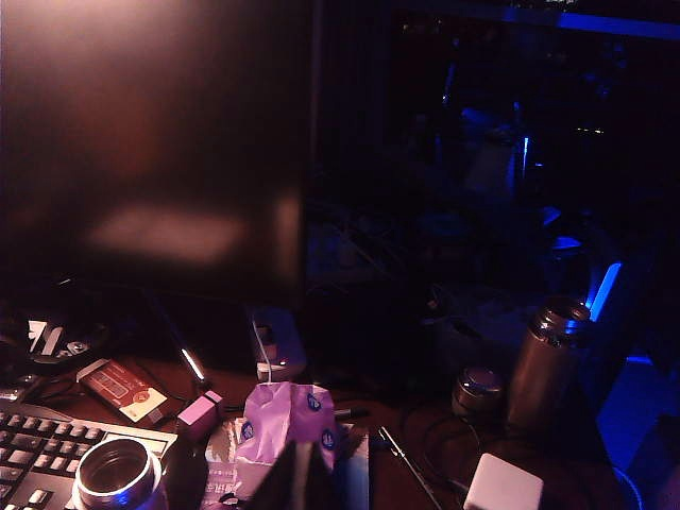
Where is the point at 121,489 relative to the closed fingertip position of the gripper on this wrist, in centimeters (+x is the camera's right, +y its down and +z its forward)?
(-16.3, 13.9, 27.3)

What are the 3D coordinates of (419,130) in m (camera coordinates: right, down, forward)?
(0.208, -0.375, 1.434)

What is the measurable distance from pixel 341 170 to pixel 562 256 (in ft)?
1.830

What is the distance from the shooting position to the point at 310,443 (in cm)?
54.9

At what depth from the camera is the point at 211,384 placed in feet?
2.391

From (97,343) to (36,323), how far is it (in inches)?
4.73

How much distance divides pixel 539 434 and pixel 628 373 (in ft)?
5.073

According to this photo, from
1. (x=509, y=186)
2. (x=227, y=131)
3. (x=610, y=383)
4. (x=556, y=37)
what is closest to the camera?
(x=227, y=131)

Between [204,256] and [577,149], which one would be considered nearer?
[204,256]

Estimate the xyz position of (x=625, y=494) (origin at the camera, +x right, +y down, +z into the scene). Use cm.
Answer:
(35.7, 30.8, 62.4)

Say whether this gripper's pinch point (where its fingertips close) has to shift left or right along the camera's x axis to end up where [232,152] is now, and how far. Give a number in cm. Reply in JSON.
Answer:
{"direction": "left", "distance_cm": 12.9}

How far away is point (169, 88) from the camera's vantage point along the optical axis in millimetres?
547

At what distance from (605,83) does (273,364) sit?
2.958 m

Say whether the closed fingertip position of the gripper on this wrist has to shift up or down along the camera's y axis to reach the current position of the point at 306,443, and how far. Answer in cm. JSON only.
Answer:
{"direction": "down", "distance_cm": 17.5}

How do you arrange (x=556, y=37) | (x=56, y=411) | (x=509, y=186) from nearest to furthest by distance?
(x=56, y=411) < (x=509, y=186) < (x=556, y=37)

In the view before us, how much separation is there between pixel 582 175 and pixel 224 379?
8.310ft

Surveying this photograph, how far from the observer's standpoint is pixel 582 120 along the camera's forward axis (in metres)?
3.031

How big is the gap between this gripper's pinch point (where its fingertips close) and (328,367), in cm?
68.2

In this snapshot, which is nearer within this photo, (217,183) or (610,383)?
(217,183)

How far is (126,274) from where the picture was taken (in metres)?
0.689

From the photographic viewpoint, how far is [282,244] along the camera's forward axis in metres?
0.625

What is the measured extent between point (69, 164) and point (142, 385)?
1.038ft

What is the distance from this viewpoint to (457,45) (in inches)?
116.84

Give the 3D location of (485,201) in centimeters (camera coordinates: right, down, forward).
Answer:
(26.7, -10.8, 94.9)

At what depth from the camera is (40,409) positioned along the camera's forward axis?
0.621 metres

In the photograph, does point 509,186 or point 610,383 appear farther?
point 509,186

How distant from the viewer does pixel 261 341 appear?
28.01 inches
